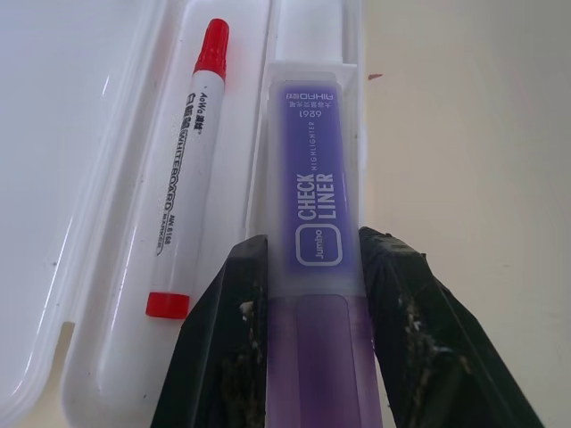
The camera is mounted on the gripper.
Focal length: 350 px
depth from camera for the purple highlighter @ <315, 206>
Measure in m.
0.091 meters.
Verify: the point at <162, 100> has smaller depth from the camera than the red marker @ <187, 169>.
Nope.
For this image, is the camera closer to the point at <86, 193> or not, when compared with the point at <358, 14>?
Yep.
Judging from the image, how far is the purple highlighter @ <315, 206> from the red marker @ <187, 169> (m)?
0.058 meters.
